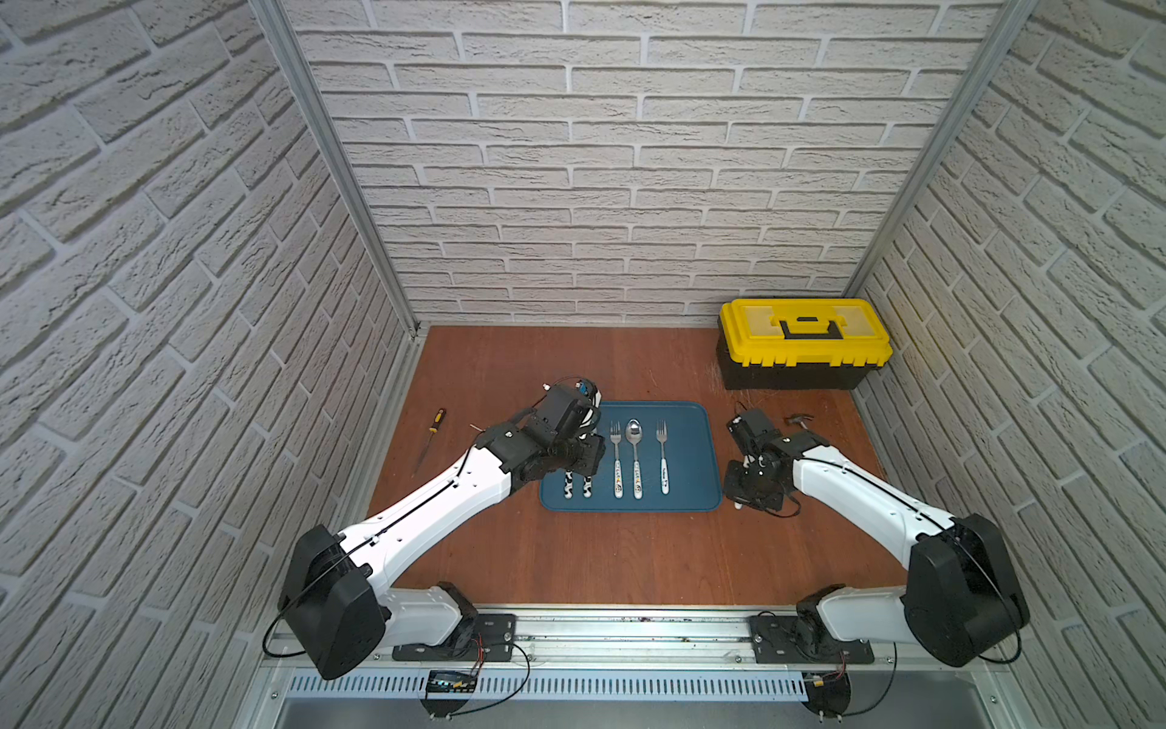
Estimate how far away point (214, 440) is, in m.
0.625
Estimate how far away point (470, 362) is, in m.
1.147
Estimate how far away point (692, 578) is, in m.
0.826
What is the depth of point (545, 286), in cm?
116.0
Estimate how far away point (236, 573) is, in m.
0.674
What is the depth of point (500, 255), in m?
1.089
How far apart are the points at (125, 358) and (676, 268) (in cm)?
99.2
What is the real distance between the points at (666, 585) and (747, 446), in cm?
31.7
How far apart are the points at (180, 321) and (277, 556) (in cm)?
43.0
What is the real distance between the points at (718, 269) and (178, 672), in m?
1.214
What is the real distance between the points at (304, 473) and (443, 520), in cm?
52.5
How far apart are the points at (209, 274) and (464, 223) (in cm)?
51.8
